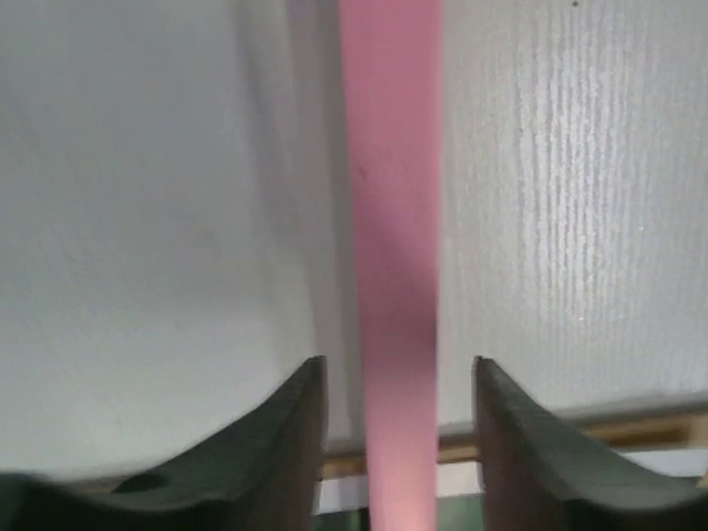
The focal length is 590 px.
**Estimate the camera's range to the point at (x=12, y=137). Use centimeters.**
15.0

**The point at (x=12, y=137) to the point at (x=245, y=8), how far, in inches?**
2.5

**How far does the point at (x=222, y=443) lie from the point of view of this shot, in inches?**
3.6

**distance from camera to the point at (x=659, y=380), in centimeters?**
19.2

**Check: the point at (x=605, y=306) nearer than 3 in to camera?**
no

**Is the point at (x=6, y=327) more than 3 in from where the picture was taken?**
yes

